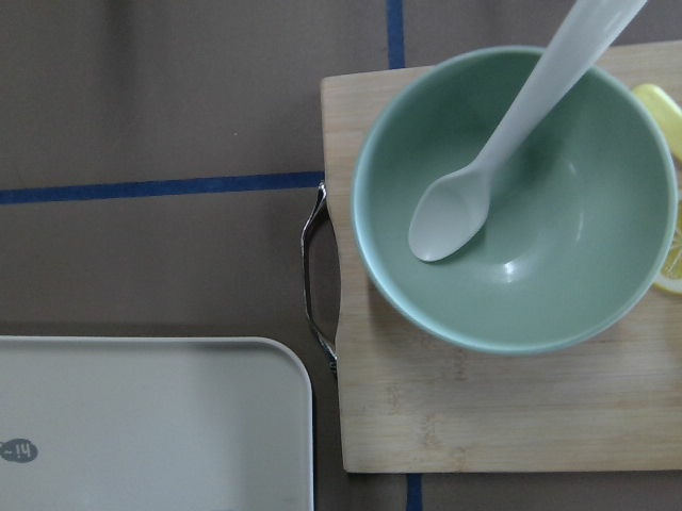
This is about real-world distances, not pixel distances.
(1) distance the point at (184, 386) and the point at (337, 369)
Solution: Approximately 10.3 centimeters
(2) Compute the depth of the point at (258, 150) in camera coordinates.
Solution: Approximately 31.9 centimeters
(3) Find the distance between the point at (258, 150) and the point at (65, 320).
Solution: Approximately 17.5 centimeters
